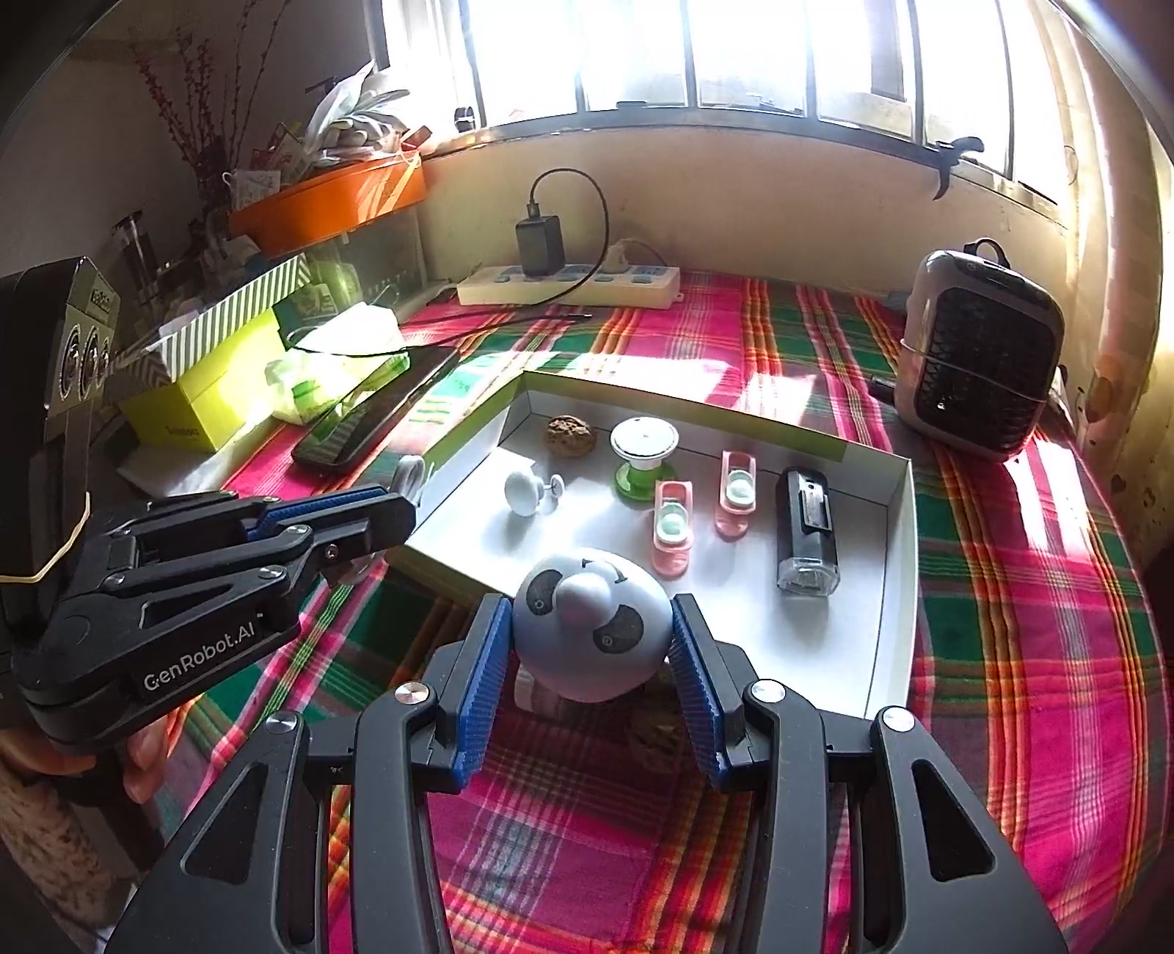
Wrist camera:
When the green-and-white spool and the black flashlight are compared by distance to the camera, the closer is the black flashlight.
The width across the pale blue panda-faced ball works out to 4.1 cm.
By my estimate, the white knob is 22.8 cm from the camera.
Measured from the camera, the walnut is 25.0 cm away.
The Euclidean distance from the walnut at [569, 437] to the white knob at [523, 491] measures 4.3 cm.
